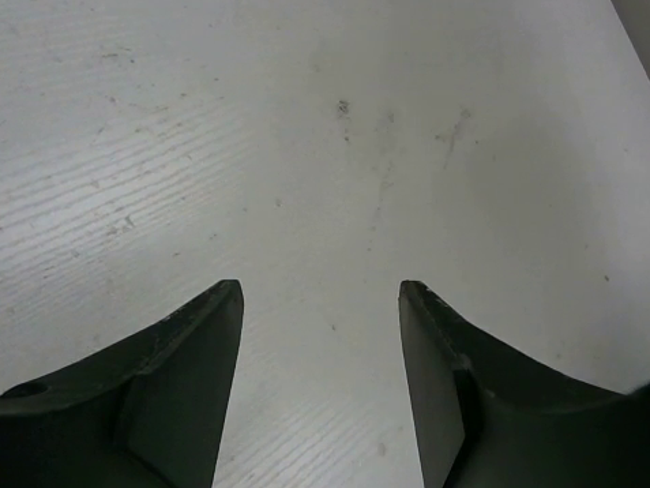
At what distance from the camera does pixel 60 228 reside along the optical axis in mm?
195

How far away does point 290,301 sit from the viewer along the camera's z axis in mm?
240

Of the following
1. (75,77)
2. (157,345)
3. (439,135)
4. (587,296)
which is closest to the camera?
(157,345)

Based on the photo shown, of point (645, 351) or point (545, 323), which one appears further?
point (645, 351)

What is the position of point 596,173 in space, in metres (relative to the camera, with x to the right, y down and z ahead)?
(0.214, -0.055, 0.411)

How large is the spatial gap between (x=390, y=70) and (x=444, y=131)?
5.0 cm

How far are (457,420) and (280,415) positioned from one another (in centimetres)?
15.7

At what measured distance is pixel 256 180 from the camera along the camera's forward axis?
0.244 meters

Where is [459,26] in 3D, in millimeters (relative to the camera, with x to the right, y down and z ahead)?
(92, -148, 356)

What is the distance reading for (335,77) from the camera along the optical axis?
11.18 inches

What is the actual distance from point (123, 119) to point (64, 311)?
80mm

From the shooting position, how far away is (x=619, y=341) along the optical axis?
0.378 metres

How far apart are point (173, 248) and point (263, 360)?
60 millimetres

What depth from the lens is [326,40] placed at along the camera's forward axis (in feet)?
0.939

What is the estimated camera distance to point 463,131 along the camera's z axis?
33.3 centimetres

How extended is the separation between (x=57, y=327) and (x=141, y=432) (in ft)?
0.423

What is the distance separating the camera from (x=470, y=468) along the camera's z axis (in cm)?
7.4

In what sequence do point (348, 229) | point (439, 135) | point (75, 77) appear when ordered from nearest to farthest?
point (75, 77)
point (348, 229)
point (439, 135)

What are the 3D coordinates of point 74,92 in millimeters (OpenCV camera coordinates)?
(-99, -60, 208)

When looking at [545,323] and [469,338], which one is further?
[545,323]

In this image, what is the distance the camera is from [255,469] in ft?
0.708

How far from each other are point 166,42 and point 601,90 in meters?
0.377

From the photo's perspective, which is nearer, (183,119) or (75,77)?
(75,77)
